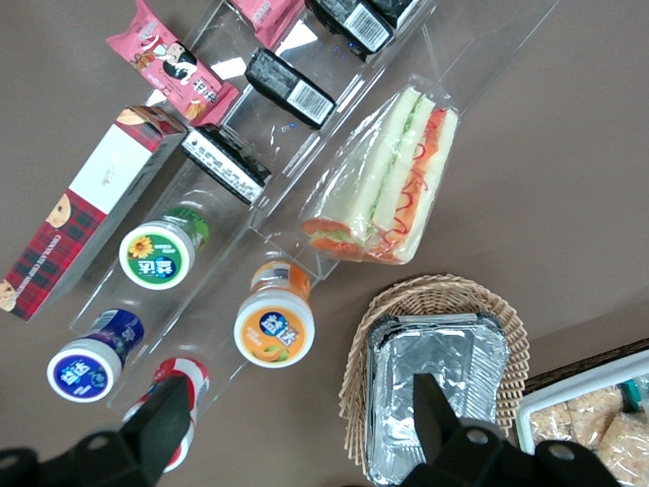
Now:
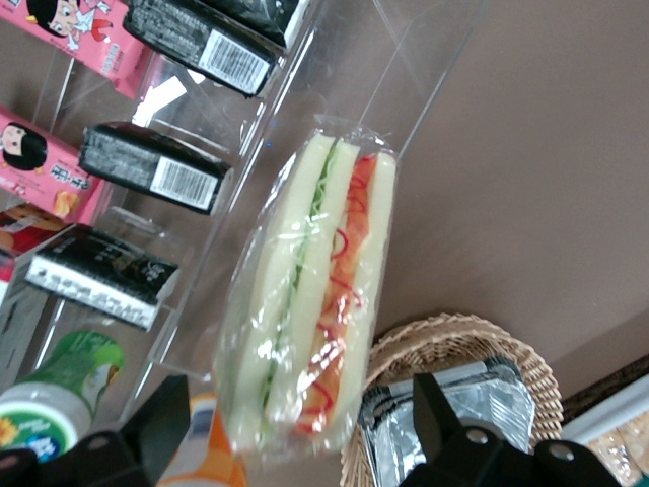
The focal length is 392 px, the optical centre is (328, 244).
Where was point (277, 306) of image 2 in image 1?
[382, 171]
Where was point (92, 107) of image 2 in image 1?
[223, 46]
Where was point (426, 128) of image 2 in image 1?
[467, 122]
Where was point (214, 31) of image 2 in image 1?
[360, 4]
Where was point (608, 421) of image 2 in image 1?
[562, 395]
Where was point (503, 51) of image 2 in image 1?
[537, 76]
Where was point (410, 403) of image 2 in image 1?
[414, 330]
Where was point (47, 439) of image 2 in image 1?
[169, 262]
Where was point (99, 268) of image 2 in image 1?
[231, 151]
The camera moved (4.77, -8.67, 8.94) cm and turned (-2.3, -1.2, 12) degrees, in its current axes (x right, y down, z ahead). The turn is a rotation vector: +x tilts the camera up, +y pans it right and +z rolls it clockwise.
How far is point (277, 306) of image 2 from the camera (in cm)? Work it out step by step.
Match in image 1: (382, 171)
Lens distortion: small
Without the rotation = (382, 171) rotated by (2.3, 1.2, -12) degrees = (373, 144)
Shift in y = 144 − 306 = -162 px
Pixels from centre = 144 − 244 = -100 px
Depth = (focal length × move down − pixels from centre × move ahead) ÷ shift = (392 × (-8.67) − (-100) × 8.94) ÷ (-162) = (-3398.64 − (-894)) ÷ (-162) = -2504.64 ÷ (-162) = 15.5 cm
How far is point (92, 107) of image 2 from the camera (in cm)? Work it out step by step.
Match in image 1: (223, 46)
Lens distortion: small
Without the rotation = (223, 46) rotated by (2.3, 1.2, -12) degrees = (189, 53)
Shift in x = 189 − 92 = 97 px
Pixels from centre = 189 − 328 = -139 px
Depth = (focal length × move right − pixels from centre × move ahead) ÷ shift = (392 × 4.77 − (-139) × 8.94) ÷ 97 = (1869.84 − (-1242.66)) ÷ 97 = 3112.5 ÷ 97 = 32.1 cm
